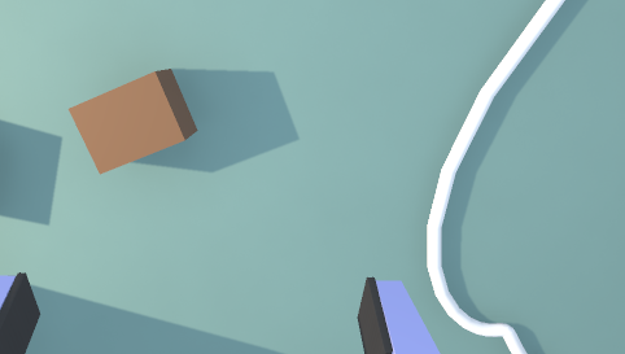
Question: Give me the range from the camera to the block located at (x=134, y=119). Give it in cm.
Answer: approx. 21 cm

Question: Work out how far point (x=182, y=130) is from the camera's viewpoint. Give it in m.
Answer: approx. 0.21 m

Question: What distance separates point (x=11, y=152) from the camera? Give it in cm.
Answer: approx. 24 cm

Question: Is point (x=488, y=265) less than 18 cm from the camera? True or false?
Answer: false

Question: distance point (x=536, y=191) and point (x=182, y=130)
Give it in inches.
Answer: approx. 6 in

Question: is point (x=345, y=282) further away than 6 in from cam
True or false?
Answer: true

